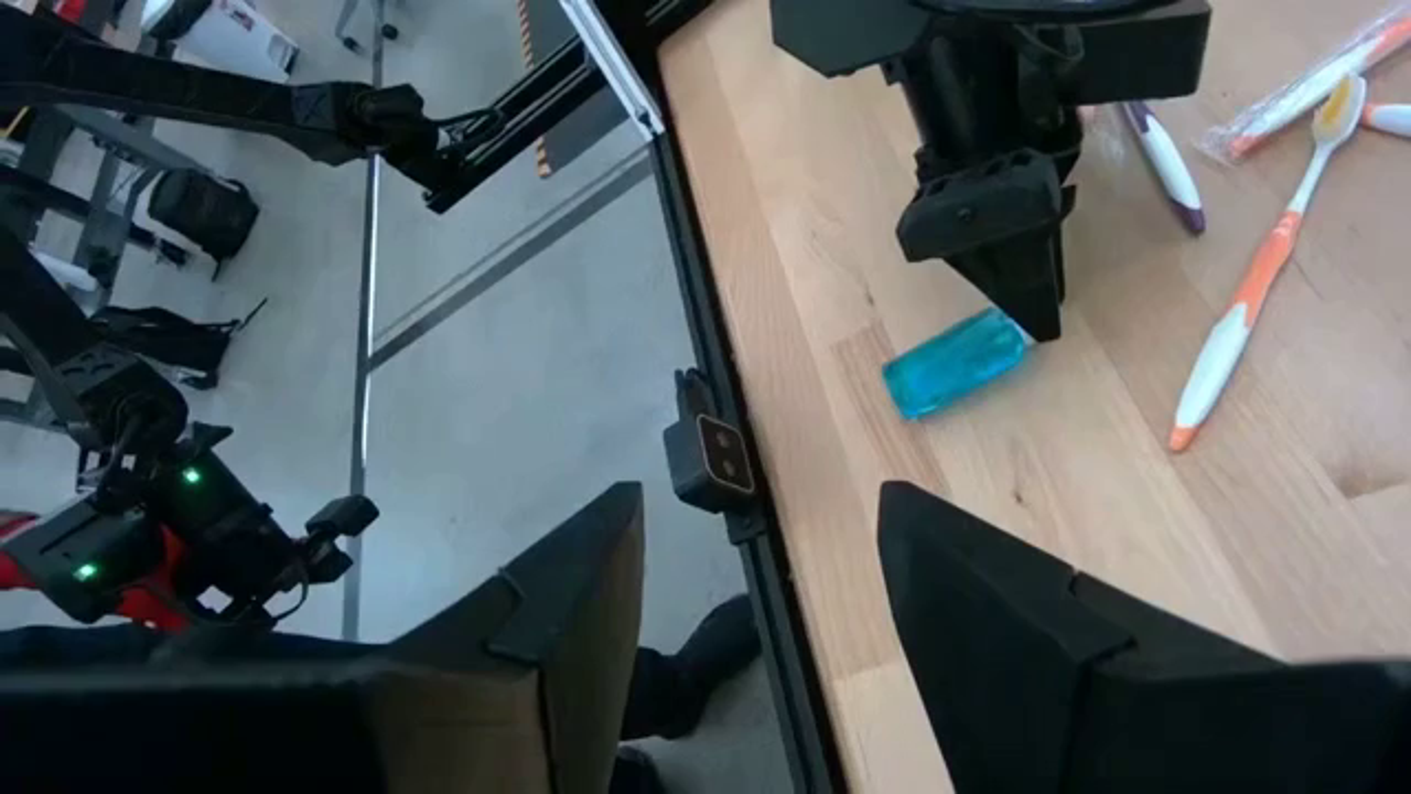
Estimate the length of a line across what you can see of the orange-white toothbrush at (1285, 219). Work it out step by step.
Physical size ≈ 18.3 cm
Edge pixels: (1170, 445), (1357, 78)
Apparent size = √((1357 − 1170)² + (445 − 78)²) = 412 px
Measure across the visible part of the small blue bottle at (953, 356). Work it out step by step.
Physical size ≈ 3.4 cm
Edge pixels: (940, 333), (971, 389)
Apparent size = √((971 − 940)² + (389 − 333)²) = 64 px
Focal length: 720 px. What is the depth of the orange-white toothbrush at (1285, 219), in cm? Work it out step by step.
Depth = focal length × physical size ÷ apparent size = 720 × 18.3 ÷ 412 = 32.0 cm
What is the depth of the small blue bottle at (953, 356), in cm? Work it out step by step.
Depth = focal length × physical size ÷ apparent size = 720 × 3.4 ÷ 64 = 38.2 cm
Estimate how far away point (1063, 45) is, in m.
0.267
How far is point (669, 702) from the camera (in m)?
1.237
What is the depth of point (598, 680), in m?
0.075
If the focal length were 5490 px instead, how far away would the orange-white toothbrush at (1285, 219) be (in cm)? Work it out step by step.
Depth = focal length × physical size ÷ apparent size = 5490 × 18.3 ÷ 412 = 243.9 cm
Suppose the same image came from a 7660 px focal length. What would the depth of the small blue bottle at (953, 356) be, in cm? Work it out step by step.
Depth = focal length × physical size ÷ apparent size = 7660 × 3.4 ÷ 64 = 406.9 cm
